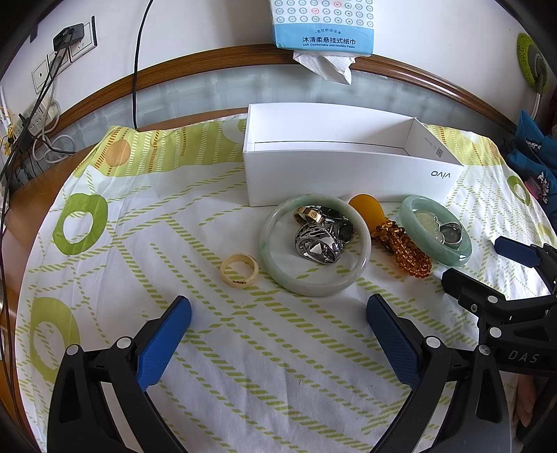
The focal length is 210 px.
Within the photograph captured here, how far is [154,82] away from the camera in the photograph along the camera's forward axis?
0.259 meters

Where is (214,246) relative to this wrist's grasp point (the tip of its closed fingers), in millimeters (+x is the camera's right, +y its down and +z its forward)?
(-41, -29, 5)

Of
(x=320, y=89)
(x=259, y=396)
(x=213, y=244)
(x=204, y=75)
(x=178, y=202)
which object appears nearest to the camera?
(x=259, y=396)

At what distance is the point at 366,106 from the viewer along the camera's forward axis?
36.5 centimetres

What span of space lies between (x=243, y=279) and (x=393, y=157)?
0.126 metres

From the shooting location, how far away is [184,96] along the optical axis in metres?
0.317

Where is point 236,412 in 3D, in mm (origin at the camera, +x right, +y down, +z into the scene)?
(-21, 87, 78)

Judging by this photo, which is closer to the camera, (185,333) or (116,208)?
(185,333)

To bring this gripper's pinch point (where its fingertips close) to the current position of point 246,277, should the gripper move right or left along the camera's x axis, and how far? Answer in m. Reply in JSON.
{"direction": "left", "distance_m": 0.019}

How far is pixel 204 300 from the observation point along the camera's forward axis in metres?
0.114

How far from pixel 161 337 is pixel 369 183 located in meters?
0.158

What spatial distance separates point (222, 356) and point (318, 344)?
5.0 cm

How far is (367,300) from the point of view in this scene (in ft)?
0.372

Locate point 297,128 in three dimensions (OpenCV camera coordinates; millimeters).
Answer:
(19, -111, 198)

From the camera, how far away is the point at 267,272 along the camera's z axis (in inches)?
4.90

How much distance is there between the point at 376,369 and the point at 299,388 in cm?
4.1

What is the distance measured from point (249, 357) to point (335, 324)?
0.048 metres

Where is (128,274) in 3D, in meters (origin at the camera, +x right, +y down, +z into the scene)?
(-0.102, 0.025, 0.119)

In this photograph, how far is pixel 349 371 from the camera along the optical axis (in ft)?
0.294

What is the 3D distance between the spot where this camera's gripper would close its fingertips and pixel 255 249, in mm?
31

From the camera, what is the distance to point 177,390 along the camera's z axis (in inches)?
3.23

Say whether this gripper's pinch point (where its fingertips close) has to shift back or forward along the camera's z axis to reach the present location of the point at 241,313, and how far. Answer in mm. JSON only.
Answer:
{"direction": "back", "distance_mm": 20}

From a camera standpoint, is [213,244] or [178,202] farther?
[178,202]

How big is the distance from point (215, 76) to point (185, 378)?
1.407 ft

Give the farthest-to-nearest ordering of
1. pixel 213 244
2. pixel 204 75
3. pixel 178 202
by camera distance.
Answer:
pixel 204 75 > pixel 178 202 > pixel 213 244

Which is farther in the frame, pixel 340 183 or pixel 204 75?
pixel 204 75

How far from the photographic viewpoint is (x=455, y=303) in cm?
10.6
